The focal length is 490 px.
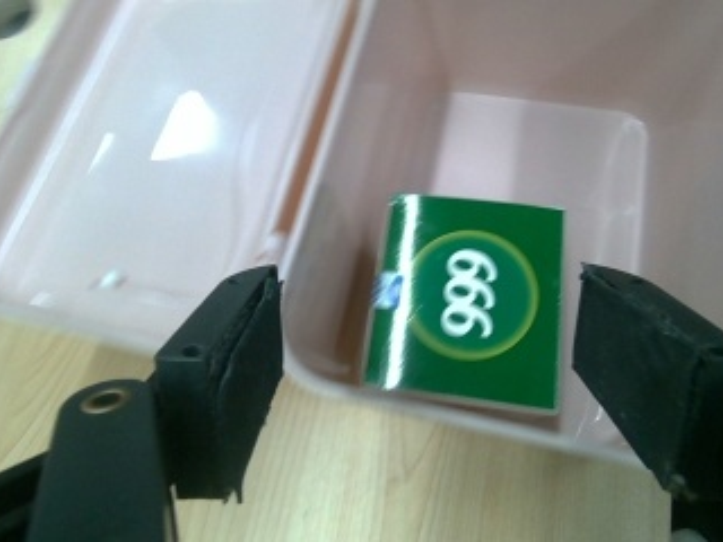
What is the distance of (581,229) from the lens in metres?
0.33

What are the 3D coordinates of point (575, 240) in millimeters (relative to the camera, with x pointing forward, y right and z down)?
(332, 147, -21)

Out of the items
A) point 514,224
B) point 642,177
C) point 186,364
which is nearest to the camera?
point 186,364

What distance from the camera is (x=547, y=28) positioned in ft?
1.05

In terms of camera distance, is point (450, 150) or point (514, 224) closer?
point (514, 224)

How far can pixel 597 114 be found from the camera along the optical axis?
36.2 cm

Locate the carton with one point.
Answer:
[468,301]

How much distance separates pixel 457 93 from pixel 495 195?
92 mm

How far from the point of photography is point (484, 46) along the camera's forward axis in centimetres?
34.2

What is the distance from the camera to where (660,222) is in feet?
1.03

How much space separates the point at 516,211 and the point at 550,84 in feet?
0.58

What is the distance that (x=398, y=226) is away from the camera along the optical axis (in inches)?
9.51

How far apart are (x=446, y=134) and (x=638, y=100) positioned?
140mm

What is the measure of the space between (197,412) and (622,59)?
365 mm

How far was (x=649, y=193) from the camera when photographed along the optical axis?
1.093 feet

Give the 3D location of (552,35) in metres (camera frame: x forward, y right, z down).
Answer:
(0.325, 0.129, -0.159)

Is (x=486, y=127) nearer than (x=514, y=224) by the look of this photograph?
No

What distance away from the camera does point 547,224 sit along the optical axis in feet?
0.76
